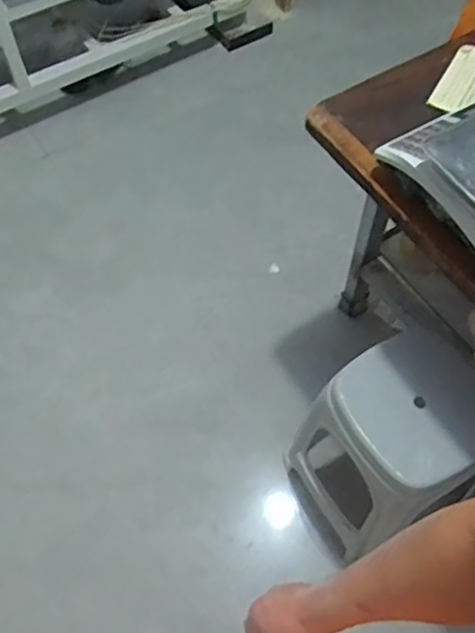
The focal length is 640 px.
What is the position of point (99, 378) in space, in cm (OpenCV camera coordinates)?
(-33.9, 15.5, 160.4)

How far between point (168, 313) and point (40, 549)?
664 millimetres

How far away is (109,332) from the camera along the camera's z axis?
1.69 m

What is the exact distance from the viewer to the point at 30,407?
157.5 centimetres

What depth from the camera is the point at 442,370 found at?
119.4 cm

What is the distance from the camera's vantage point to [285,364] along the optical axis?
162.9cm

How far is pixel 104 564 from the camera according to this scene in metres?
1.46

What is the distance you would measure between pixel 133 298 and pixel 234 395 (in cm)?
39.7

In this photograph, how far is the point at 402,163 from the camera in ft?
3.10

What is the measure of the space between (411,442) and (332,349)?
55.6 centimetres

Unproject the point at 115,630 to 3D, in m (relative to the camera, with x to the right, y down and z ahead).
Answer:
(-0.263, 0.682, 1.406)

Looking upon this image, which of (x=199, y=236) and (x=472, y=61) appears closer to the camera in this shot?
(x=472, y=61)

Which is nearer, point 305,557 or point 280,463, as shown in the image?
point 305,557

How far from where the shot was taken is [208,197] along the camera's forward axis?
207.6 cm

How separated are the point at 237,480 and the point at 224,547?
163mm

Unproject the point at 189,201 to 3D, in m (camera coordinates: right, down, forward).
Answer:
(-0.154, -0.375, 2.072)

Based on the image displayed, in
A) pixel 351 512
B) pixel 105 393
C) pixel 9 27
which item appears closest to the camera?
pixel 351 512

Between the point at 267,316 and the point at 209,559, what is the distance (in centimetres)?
67.6

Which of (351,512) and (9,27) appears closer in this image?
(351,512)

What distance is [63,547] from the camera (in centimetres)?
147.5

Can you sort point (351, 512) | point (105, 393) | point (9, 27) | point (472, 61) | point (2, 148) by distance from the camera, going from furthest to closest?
point (2, 148)
point (9, 27)
point (105, 393)
point (351, 512)
point (472, 61)

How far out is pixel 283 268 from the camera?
191.4 centimetres

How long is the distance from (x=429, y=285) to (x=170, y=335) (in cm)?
69.2
